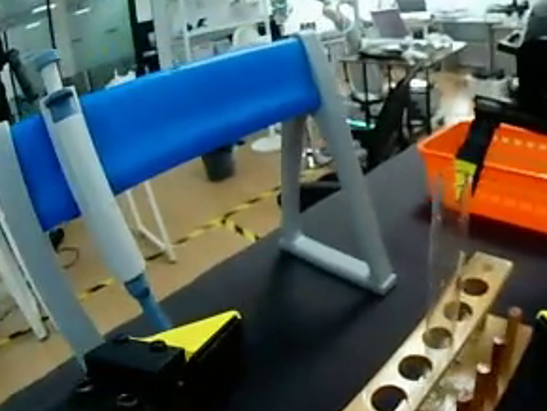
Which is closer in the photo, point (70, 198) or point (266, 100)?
point (70, 198)

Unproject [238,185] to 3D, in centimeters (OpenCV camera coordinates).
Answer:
(-23.3, -12.6, 265.4)

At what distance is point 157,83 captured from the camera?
27.3cm

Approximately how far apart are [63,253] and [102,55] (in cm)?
384.0

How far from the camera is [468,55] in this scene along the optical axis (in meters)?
4.663

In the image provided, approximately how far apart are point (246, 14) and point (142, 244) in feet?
11.802

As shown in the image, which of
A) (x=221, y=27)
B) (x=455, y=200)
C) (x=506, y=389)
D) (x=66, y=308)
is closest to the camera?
(x=455, y=200)

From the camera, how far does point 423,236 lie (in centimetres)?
48.9

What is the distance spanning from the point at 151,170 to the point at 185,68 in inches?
3.13

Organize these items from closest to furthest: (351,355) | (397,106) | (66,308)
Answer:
(66,308), (351,355), (397,106)

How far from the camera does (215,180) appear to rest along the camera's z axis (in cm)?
280.1

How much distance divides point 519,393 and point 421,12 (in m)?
5.875

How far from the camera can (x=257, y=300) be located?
0.451 m

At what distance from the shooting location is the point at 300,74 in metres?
0.347

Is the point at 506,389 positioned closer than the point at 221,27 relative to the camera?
Yes

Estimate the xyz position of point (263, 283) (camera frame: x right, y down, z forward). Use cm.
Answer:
(-1.5, 9.3, 47.7)

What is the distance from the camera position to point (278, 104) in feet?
1.092

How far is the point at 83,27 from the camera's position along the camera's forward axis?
480.8 centimetres

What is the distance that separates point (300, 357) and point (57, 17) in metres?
5.828

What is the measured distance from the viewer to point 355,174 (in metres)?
0.381

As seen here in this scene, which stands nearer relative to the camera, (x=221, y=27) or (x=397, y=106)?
(x=397, y=106)

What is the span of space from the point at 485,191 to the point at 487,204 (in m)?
0.022

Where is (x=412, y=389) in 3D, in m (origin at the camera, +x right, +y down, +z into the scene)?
(0.077, 0.114, 0.216)
